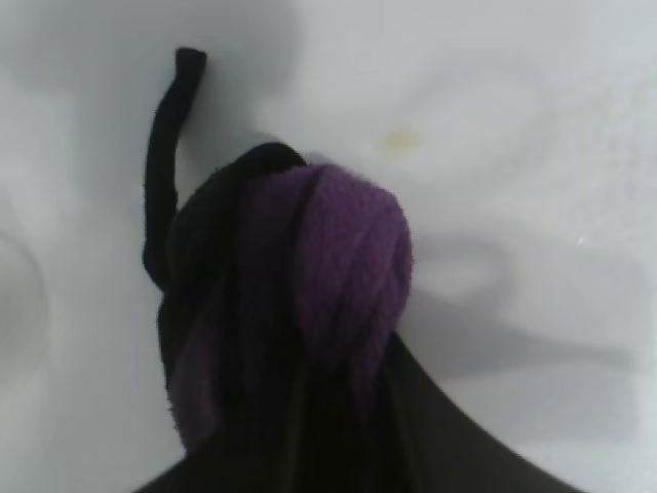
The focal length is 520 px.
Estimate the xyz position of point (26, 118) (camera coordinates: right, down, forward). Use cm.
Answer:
(-7.4, -2.8, 12.9)

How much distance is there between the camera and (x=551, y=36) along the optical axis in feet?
0.38

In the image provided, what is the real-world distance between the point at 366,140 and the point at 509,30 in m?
0.04

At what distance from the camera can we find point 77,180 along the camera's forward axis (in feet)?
0.42

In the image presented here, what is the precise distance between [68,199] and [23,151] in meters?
0.02

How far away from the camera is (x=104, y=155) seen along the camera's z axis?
12.8 centimetres

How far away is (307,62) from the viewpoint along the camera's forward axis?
0.12 m

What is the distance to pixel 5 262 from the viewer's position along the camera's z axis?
0.13 m

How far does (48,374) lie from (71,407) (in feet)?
0.03

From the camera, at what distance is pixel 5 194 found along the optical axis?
130 mm

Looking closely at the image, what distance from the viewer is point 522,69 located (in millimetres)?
115

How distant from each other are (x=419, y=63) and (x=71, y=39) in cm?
8.2

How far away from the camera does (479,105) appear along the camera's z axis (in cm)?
11.7

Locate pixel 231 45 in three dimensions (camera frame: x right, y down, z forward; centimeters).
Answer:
(-2.3, -4.4, 12.4)

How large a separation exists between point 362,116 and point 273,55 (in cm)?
2.5

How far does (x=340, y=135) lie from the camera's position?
0.398ft

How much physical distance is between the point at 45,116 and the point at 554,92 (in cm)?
11.8

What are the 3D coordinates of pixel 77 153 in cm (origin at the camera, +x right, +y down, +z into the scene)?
(-6.1, -2.0, 12.8)
